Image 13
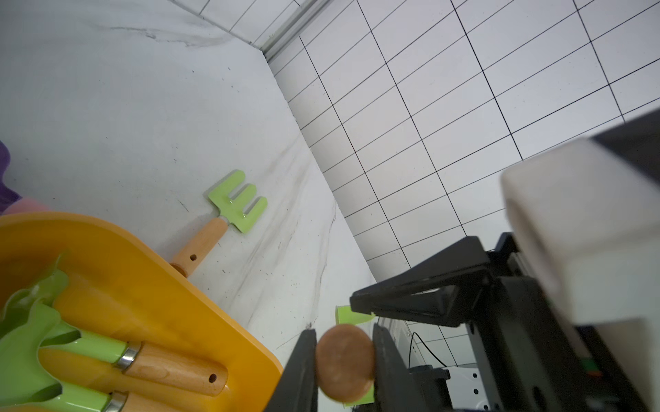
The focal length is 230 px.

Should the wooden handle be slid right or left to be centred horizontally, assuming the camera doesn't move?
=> Right.
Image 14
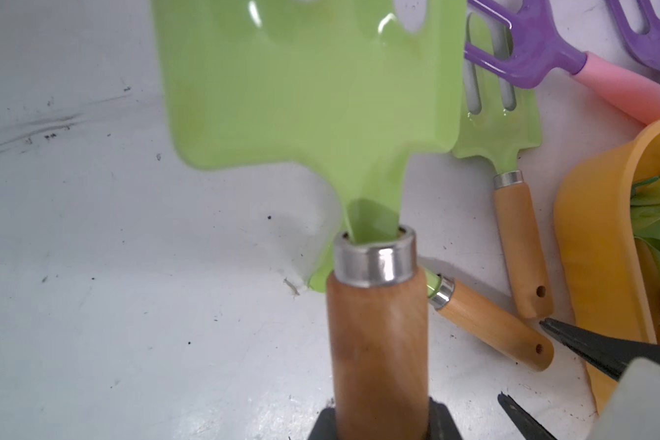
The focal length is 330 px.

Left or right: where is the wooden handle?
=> Right.
